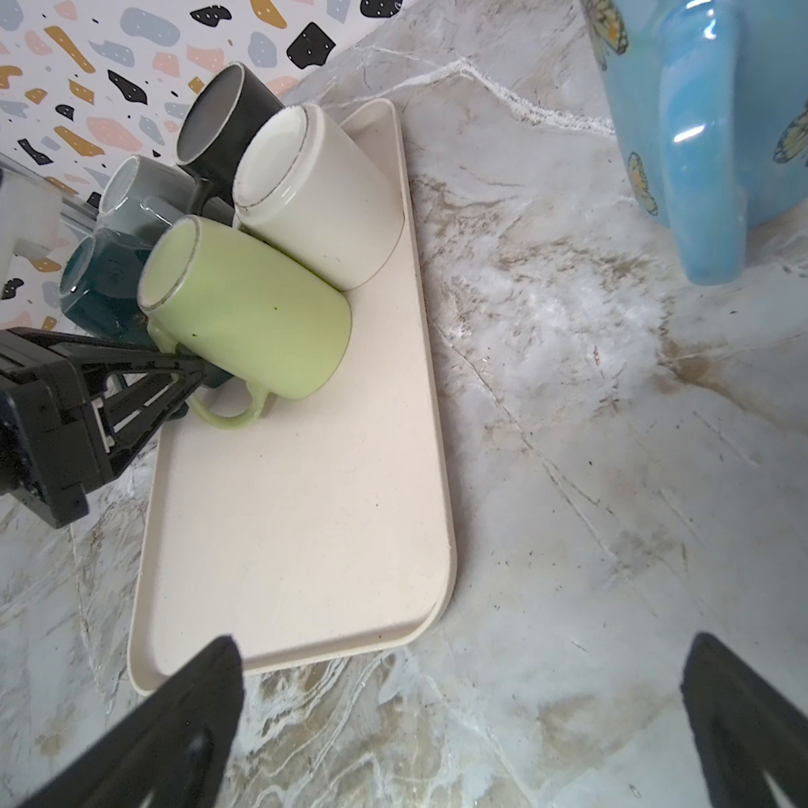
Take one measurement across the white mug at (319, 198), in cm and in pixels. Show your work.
True size: about 7.6 cm
Edges: (286, 253), (354, 143)
Apparent size = sqrt((354 - 286)^2 + (253 - 143)^2) = 129 px
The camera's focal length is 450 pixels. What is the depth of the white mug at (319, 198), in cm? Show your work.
Depth = focal length * true size / apparent size = 450 * 7.6 / 129 = 26.5 cm
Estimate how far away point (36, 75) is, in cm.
55.5
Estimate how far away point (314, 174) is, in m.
0.26
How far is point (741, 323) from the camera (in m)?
0.19
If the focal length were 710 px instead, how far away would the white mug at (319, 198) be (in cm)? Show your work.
Depth = focal length * true size / apparent size = 710 * 7.6 / 129 = 41.8 cm
